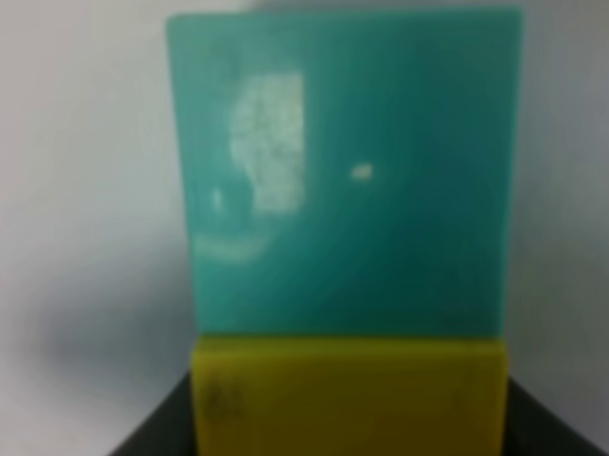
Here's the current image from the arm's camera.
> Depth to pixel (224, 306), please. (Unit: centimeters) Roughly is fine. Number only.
9
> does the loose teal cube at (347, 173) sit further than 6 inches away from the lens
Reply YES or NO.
NO
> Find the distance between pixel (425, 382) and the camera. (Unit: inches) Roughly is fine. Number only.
3
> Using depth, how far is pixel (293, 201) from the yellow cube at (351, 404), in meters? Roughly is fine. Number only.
0.03
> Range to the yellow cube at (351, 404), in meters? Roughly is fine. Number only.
0.09
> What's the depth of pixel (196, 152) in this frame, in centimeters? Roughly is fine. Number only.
8
